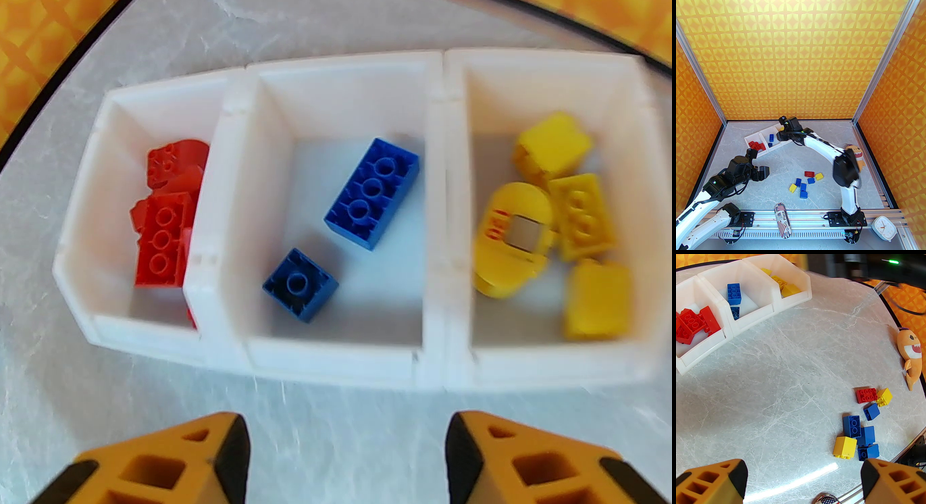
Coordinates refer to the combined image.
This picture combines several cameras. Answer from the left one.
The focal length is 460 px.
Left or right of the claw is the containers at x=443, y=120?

right

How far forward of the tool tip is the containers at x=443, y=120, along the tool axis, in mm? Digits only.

165

